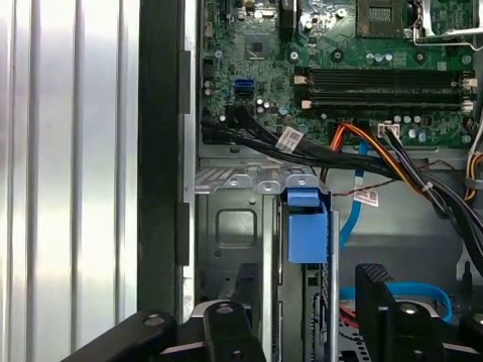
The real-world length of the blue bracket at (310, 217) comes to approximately 40 mm.
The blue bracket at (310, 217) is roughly 21 mm across.
